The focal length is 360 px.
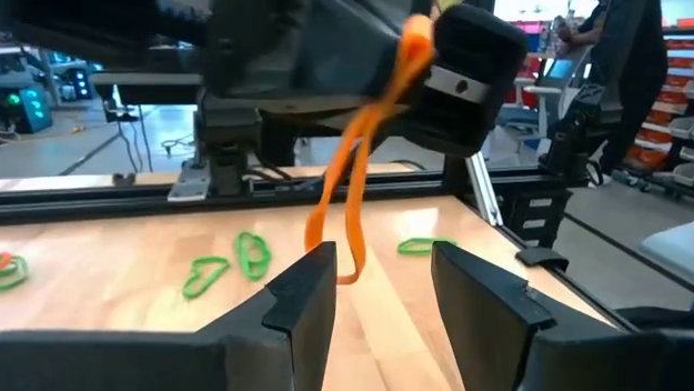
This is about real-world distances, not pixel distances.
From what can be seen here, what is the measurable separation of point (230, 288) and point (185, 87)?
1.960ft

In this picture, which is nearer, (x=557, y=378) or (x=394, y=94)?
(x=557, y=378)

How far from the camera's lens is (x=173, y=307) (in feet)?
1.10

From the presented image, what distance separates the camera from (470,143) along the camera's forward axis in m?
0.18

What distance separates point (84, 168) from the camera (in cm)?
291.3

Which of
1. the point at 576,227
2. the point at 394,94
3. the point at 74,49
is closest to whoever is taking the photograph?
the point at 394,94

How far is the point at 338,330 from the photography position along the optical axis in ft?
1.03

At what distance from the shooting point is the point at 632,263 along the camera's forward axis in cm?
184.7

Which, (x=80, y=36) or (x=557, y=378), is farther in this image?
(x=80, y=36)

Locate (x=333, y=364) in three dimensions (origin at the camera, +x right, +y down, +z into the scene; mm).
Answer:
(-10, 133, 279)

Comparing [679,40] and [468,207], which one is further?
[679,40]

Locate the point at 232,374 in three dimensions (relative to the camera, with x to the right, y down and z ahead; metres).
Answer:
(-0.011, 0.018, 0.036)

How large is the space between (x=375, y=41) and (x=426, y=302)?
0.32m

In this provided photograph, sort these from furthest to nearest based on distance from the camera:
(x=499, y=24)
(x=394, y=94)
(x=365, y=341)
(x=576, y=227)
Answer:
(x=576, y=227)
(x=365, y=341)
(x=499, y=24)
(x=394, y=94)

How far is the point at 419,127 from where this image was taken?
0.18 m

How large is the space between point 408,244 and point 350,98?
38.5cm

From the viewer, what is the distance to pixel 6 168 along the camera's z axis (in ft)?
9.52

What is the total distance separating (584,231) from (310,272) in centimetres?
257.3

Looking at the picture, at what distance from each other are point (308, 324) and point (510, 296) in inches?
1.58

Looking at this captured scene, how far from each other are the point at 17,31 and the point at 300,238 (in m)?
0.36

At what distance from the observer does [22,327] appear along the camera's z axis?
0.31m

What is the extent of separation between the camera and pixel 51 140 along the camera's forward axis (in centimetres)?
364.0

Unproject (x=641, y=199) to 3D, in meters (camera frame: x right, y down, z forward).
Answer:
(2.251, 0.029, 2.685)
